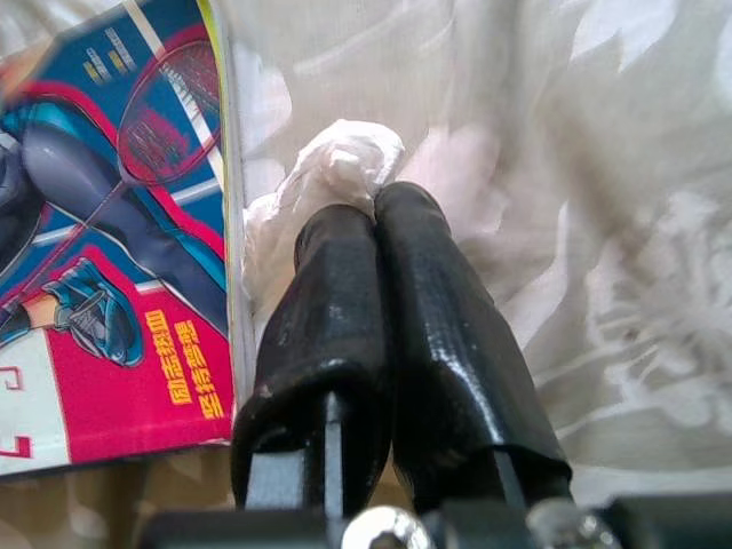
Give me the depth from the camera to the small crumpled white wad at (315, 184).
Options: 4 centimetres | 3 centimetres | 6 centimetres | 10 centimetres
10 centimetres
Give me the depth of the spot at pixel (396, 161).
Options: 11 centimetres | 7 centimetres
11 centimetres
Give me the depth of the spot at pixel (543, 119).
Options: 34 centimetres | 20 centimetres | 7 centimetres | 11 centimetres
11 centimetres
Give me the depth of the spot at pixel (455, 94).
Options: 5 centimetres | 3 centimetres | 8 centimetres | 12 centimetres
12 centimetres
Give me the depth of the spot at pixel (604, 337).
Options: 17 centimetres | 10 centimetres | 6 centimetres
10 centimetres
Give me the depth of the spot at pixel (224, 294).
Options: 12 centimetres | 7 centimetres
12 centimetres
